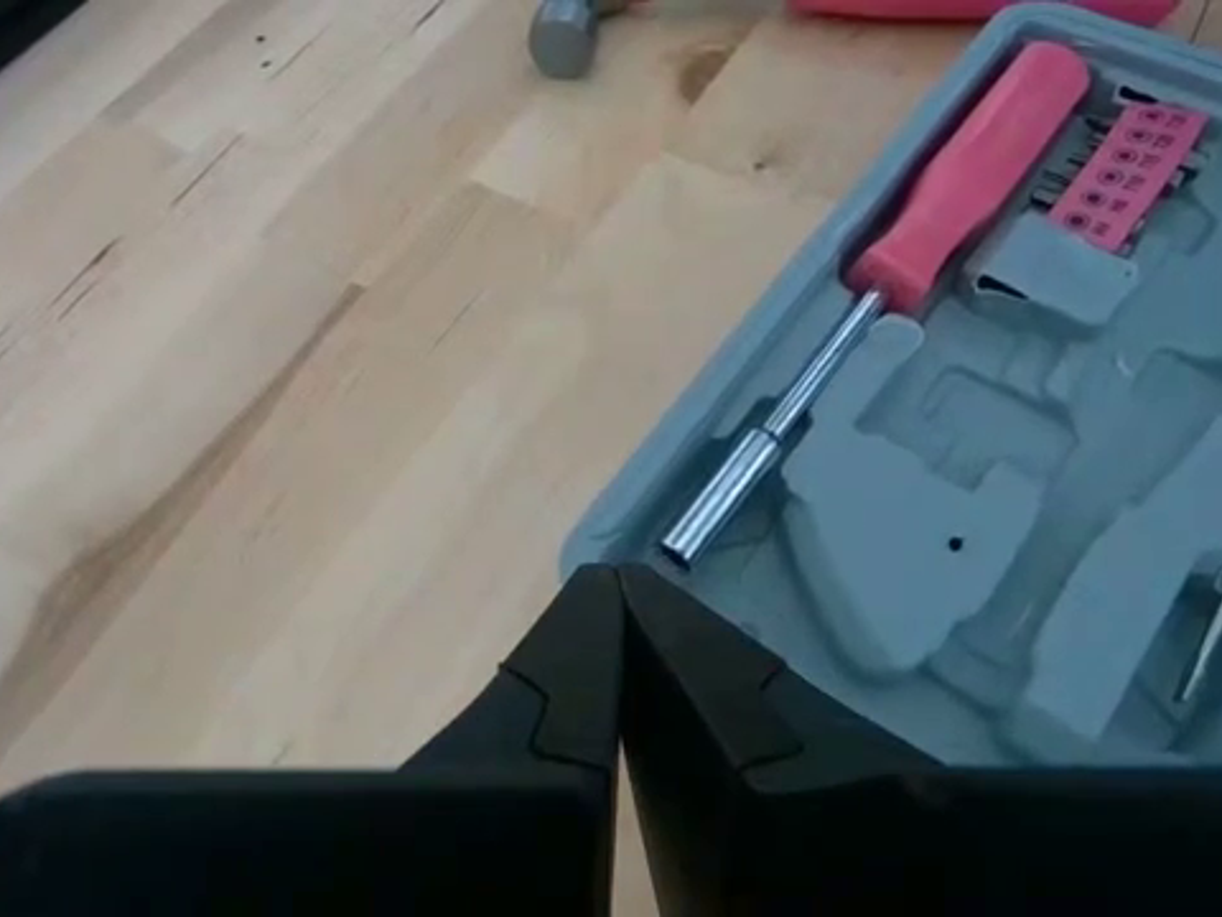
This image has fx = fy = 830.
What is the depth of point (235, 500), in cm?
20.6
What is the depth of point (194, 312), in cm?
23.5
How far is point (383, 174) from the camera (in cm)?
25.0
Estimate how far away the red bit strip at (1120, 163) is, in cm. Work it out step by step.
True size ≈ 1.8 cm
Edges: (1097, 146), (1161, 192)
Size in the image = sqrt((1161 - 1097)^2 + (192 - 146)^2) = 79 px
Distance = focal length * true size / size in the image = 830 * 1.8 / 79 = 18.9 cm
